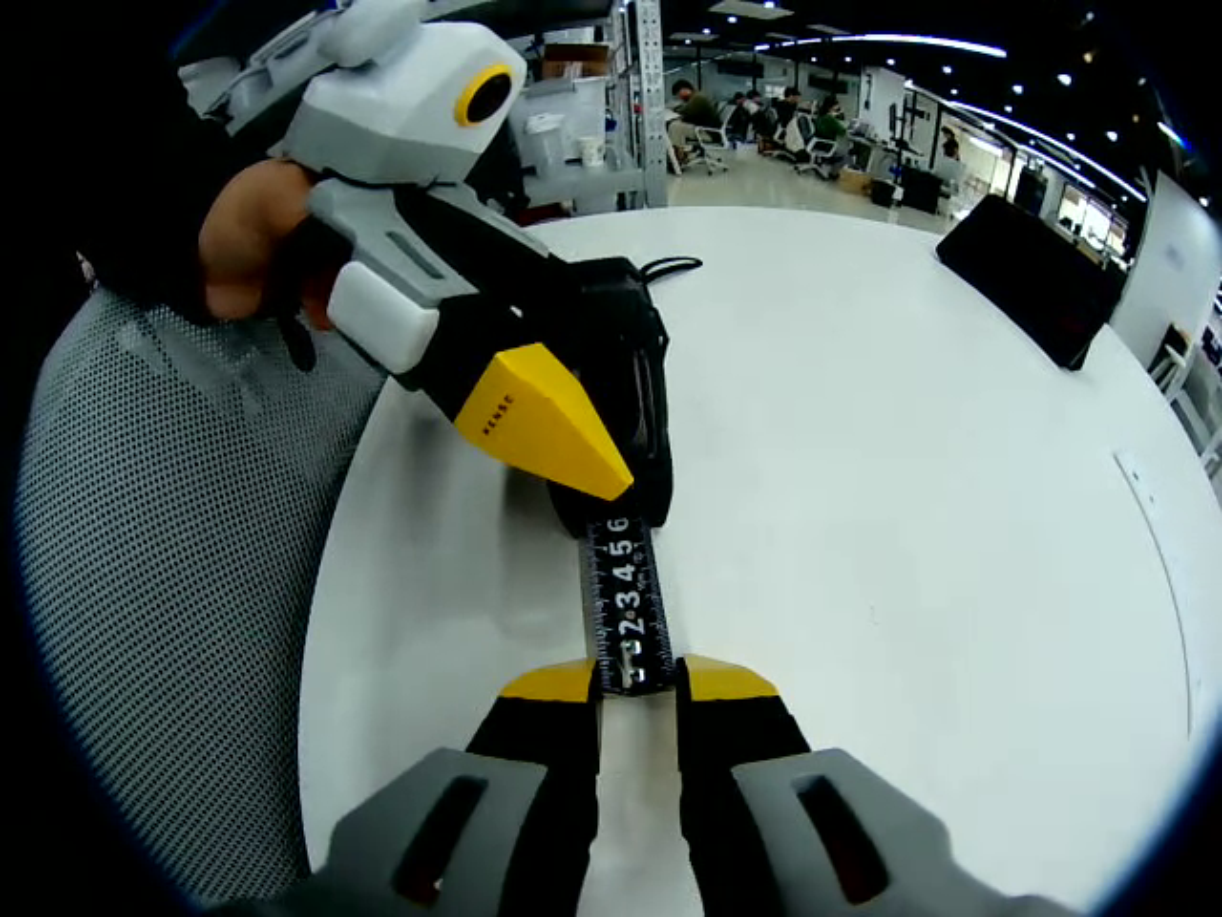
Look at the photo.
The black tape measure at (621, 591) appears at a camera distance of twelve centimetres.
